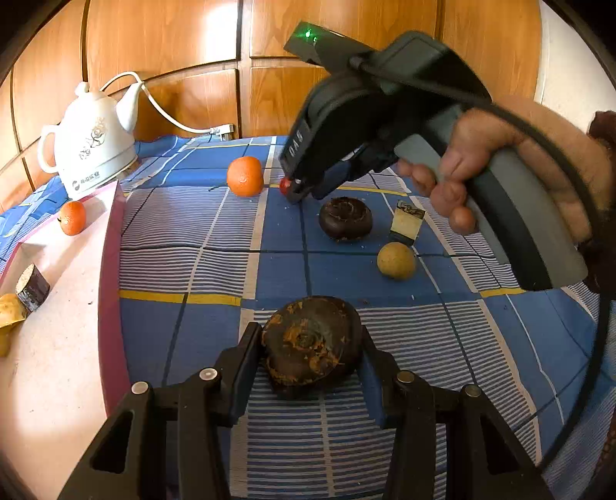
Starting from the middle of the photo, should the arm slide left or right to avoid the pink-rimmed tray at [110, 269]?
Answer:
Right.
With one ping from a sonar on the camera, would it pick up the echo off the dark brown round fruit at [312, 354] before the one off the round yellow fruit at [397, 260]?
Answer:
Yes.
